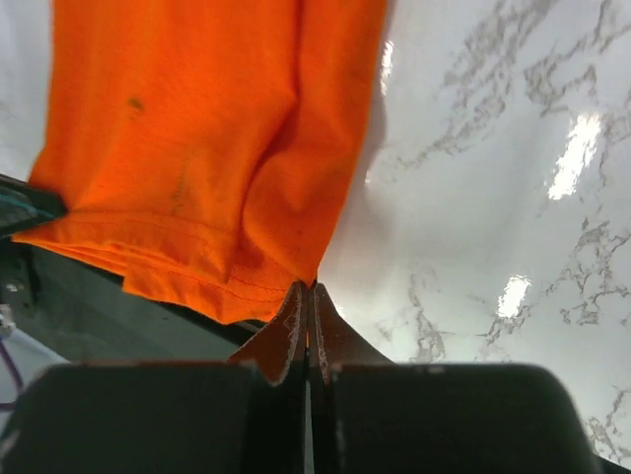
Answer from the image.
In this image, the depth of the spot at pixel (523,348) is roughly 16.0cm.
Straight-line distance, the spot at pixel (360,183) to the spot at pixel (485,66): 6.4cm.
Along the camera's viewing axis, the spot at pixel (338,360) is 7.7cm out.
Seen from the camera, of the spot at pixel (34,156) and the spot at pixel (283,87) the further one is the spot at pixel (34,156).
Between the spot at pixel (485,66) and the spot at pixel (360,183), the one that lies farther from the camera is the spot at pixel (360,183).
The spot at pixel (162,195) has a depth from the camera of 19.0cm.
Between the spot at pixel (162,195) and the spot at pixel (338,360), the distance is 14.6cm.
